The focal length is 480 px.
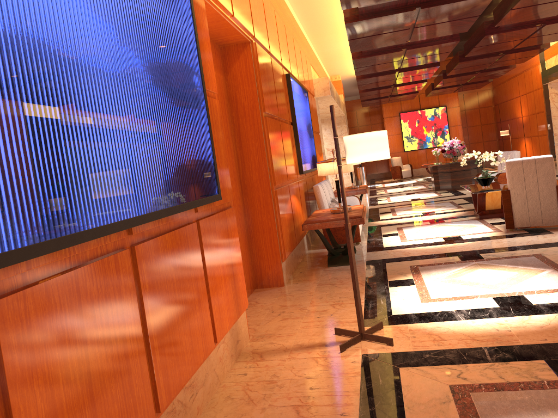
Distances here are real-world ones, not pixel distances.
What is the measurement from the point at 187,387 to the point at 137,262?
2.79ft

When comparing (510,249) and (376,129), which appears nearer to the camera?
(510,249)

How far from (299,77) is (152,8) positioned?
6134 millimetres

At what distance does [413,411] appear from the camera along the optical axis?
239 cm

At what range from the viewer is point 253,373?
3103 millimetres

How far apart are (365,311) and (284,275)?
1.43 metres

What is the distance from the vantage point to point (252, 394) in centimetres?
281

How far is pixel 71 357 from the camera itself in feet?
5.22

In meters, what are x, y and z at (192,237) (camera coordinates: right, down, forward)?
(-0.49, 0.27, 2.74)

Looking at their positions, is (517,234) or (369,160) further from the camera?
(517,234)

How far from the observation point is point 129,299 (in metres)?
1.99

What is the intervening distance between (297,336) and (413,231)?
4.37m

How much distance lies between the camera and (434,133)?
68.9 feet

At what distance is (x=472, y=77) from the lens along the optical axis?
1581 cm

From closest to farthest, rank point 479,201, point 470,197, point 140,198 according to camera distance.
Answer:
point 140,198 < point 479,201 < point 470,197

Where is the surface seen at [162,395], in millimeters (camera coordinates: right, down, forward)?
(-523, 923, 2159)

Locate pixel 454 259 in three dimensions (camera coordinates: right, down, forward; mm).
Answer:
(1947, 773, 5350)

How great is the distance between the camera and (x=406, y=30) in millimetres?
8249

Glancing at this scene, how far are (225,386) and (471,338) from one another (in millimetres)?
1613

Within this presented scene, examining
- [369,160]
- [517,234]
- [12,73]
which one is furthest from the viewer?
[517,234]

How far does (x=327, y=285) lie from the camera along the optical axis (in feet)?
16.4

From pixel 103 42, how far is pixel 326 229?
493cm
